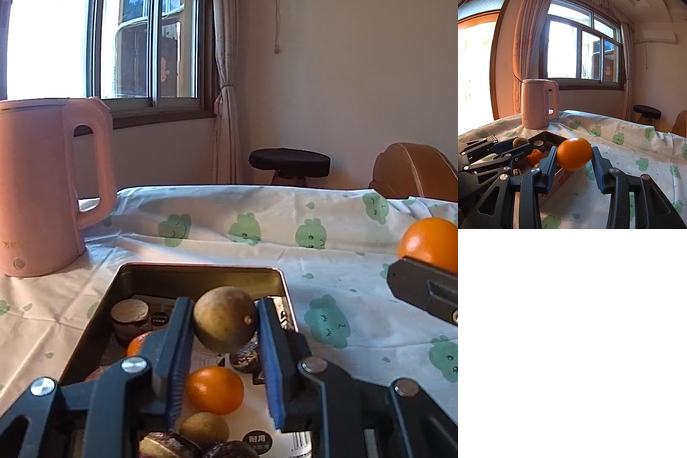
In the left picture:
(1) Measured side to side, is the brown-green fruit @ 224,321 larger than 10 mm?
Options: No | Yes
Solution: Yes
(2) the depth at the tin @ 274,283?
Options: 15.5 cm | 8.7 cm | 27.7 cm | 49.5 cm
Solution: 27.7 cm
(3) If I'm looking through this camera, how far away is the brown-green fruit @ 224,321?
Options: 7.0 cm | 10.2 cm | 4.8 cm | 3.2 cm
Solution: 10.2 cm
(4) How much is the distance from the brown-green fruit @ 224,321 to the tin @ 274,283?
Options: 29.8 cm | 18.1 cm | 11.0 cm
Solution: 18.1 cm
